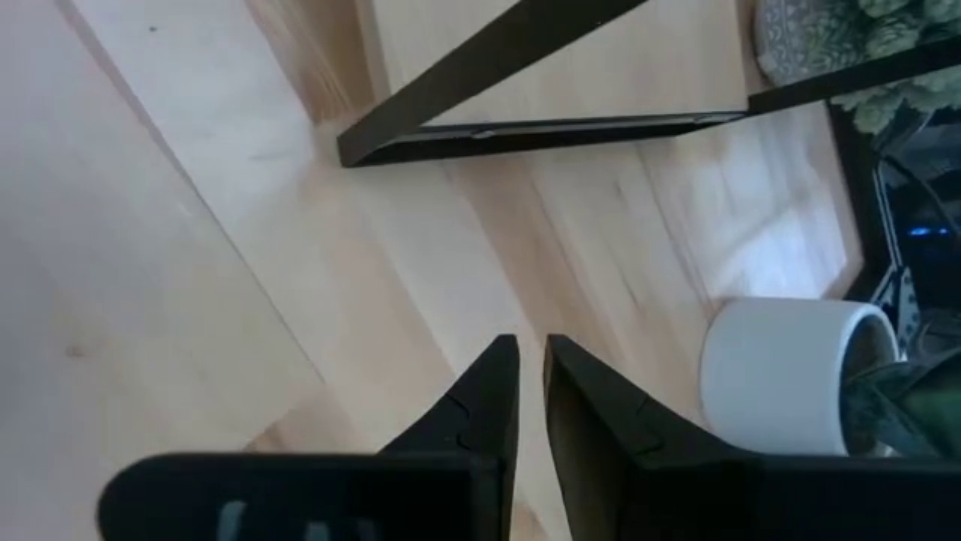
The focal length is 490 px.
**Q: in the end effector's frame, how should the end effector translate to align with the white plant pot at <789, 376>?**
0.149 meters right, 0.085 meters down.

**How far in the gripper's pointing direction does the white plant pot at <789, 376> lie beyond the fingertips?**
0.123 meters.

